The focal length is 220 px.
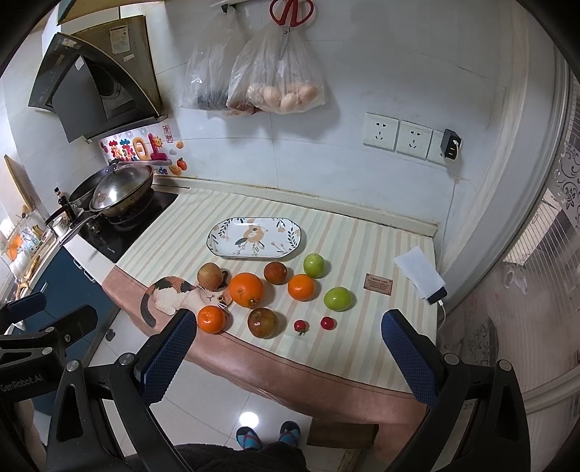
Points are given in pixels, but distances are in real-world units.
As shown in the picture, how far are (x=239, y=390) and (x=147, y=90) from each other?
143.6 centimetres

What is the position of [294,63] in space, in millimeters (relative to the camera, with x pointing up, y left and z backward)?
(411, -13, -379)

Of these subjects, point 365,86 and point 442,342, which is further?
point 442,342

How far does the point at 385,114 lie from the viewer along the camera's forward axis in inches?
17.55

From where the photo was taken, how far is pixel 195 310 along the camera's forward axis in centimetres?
51.5

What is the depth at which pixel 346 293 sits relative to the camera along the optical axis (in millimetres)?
479

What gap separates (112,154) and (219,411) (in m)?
1.617

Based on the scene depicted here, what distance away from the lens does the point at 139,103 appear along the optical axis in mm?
532

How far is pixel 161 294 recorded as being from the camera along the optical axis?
0.547 meters

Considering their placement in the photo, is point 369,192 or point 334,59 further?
point 369,192

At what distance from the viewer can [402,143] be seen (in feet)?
1.578

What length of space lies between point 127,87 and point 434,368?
90.9cm

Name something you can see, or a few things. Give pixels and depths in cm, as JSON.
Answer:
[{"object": "cat-shaped mat", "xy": [181, 294], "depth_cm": 54.7}, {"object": "striped cloth", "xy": [366, 250], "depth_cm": 61.6}, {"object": "black hob", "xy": [127, 232], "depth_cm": 73.7}]

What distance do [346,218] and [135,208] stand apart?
785 millimetres

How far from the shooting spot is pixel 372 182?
60.9cm

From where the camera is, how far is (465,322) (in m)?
0.484

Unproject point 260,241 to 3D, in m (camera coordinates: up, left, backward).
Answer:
(0.014, 0.081, -0.652)

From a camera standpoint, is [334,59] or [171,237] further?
[171,237]
